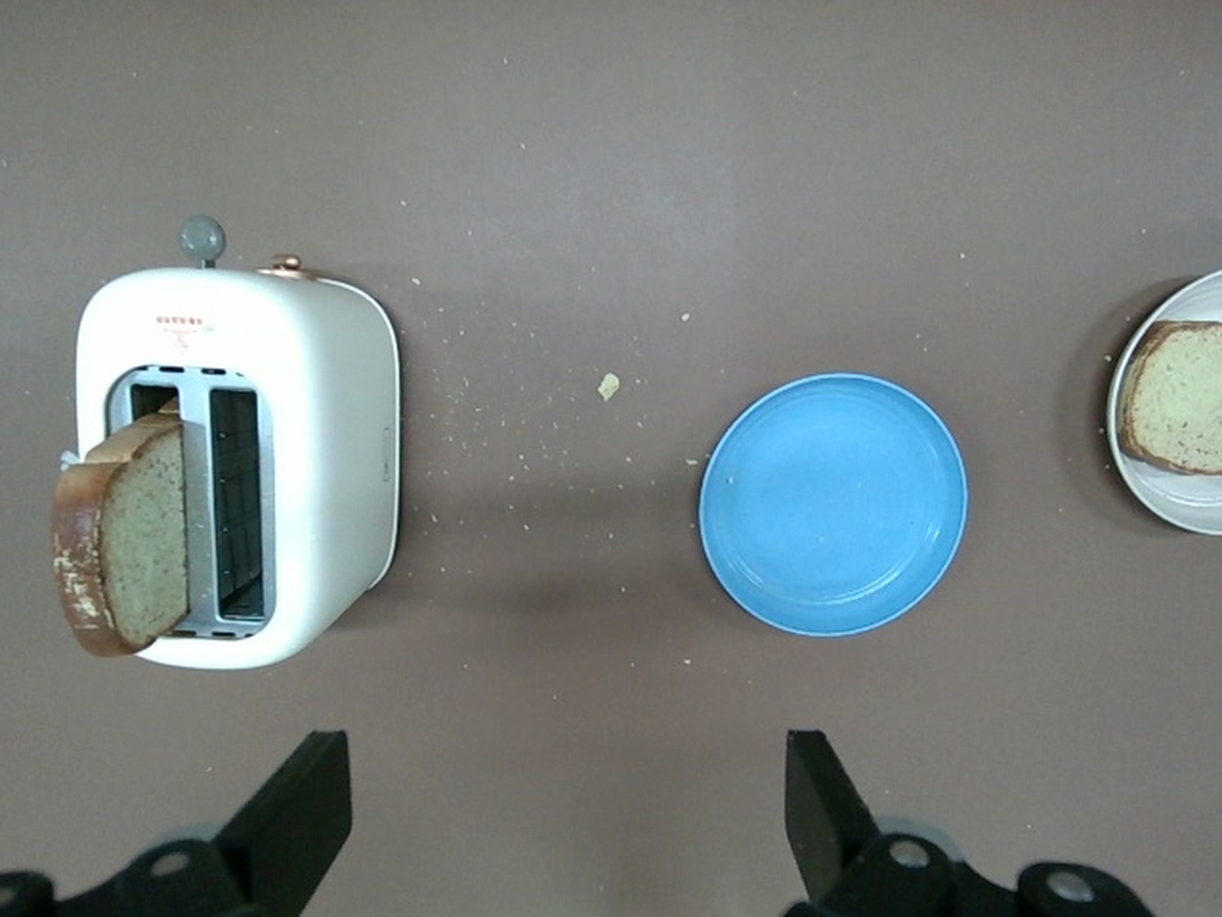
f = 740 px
Operator: Viewed in portrait after a clockwise quarter-turn, does the blue plate at (833, 495) lie toward the top or bottom?
Robot: bottom
Operator: Does the slice at (121, 514) come after or before the image centre in a right-to-left scan?
Robot: after
Operator: Starting from the middle of the photo, should the arm slide left or right to touch the slice at (121, 514)?
Robot: left
